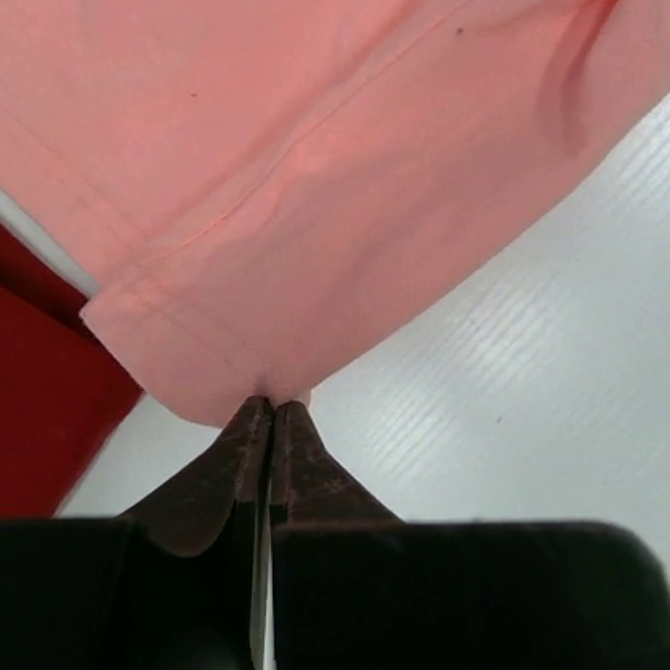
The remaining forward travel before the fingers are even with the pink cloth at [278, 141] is 115 millimetres.
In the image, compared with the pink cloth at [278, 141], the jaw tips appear lower.
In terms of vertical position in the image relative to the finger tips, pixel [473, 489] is further down.
